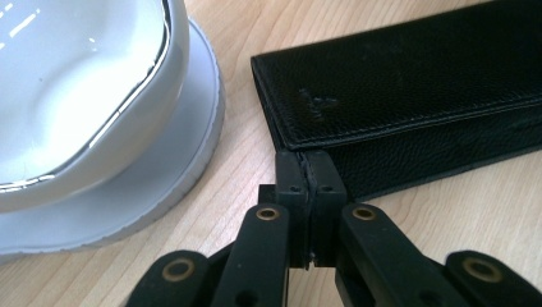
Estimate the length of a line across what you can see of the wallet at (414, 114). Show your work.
True span: about 8.4 cm
Edges: (394, 26), (429, 179)
Apparent span = sqrt((429 - 394)^2 + (179 - 26)^2) = 157 px
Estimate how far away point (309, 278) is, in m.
0.138
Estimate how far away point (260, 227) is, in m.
0.067
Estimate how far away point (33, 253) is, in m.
0.134
